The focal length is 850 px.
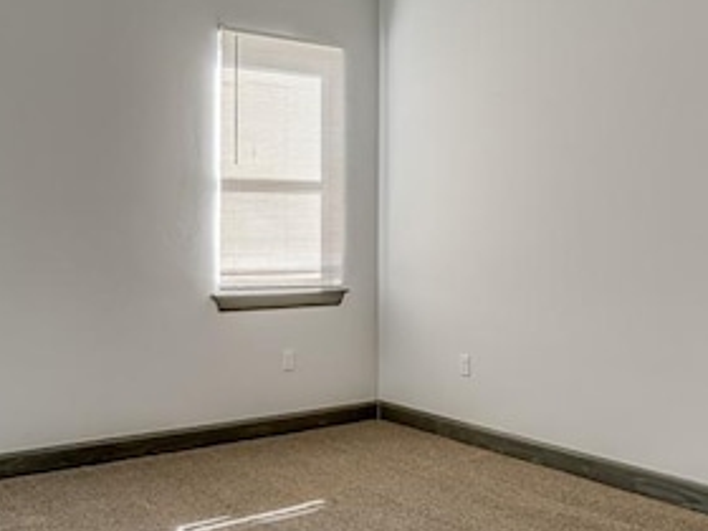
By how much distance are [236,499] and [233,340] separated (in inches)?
44.3

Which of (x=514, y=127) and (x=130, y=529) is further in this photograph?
(x=514, y=127)

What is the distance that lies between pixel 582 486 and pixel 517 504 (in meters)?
0.45

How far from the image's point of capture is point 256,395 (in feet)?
15.3

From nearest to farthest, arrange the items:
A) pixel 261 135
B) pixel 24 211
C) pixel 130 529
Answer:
pixel 130 529 → pixel 24 211 → pixel 261 135

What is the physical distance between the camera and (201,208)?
437 cm

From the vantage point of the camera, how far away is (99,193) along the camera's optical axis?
4015mm

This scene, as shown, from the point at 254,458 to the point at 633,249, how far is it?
2027mm

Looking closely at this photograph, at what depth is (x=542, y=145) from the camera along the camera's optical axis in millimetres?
4239

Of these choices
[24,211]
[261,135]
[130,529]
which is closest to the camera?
[130,529]

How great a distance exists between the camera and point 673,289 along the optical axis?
375 centimetres

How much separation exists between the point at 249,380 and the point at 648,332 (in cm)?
202

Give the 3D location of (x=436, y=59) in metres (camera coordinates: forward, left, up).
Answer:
(4.78, -0.45, 1.15)

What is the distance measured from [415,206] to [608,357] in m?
1.44

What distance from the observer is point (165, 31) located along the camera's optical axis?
165 inches

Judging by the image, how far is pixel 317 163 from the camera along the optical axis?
4.86 metres

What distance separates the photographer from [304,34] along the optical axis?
15.6 feet

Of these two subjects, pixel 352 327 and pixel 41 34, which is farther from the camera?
pixel 352 327

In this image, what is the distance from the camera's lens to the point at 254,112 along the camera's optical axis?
14.9 ft

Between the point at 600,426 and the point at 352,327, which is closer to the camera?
the point at 600,426

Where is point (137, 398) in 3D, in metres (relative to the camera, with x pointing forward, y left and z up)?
(4.19, 1.08, -0.66)

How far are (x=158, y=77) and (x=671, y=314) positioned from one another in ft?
8.58

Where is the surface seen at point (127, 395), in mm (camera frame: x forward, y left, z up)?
(4157, 1123, -639)
